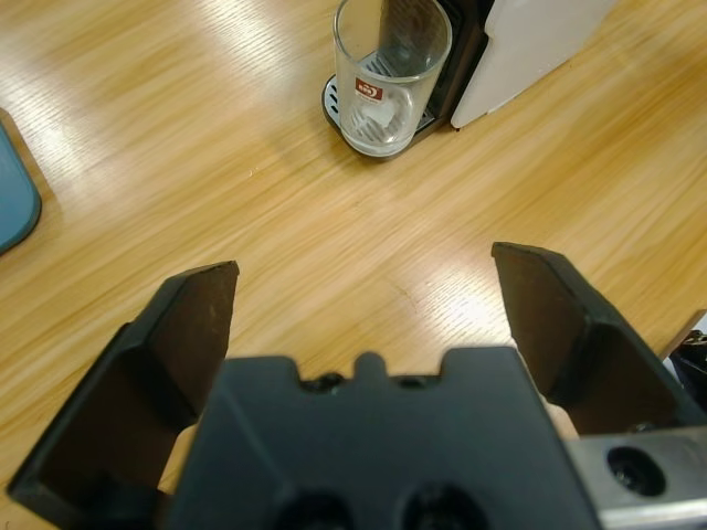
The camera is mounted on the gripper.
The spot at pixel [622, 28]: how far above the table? 0 in
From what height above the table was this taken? 11 in
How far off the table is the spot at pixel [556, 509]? 9 in
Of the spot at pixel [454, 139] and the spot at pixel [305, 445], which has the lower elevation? The spot at pixel [454, 139]
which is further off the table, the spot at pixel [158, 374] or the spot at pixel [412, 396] The spot at pixel [412, 396]
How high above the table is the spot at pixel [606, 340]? 8 in
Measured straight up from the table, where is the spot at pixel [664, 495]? 9 in
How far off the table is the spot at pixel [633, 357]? 8 in
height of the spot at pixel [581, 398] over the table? 8 in
